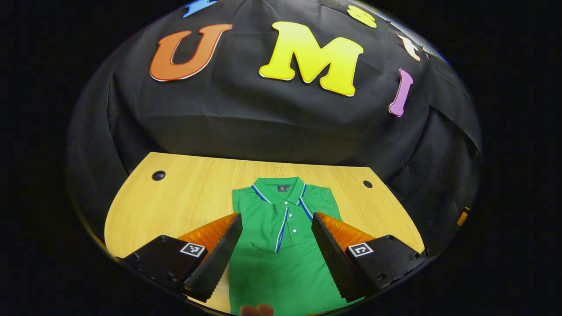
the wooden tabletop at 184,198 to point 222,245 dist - 319 millimetres
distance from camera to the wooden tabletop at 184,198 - 310 millimetres
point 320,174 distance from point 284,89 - 376 millimetres
